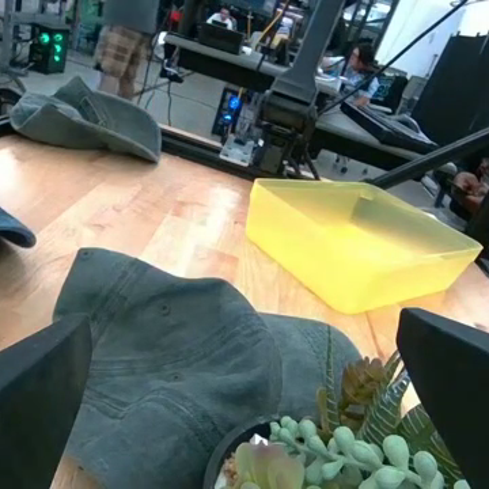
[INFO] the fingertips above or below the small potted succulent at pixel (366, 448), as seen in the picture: Above
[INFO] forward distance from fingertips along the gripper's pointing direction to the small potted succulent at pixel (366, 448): 1.8 centimeters
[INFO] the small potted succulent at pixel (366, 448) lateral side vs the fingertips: Right
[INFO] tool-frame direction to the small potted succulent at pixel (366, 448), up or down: Down
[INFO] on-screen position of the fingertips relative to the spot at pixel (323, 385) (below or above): Above
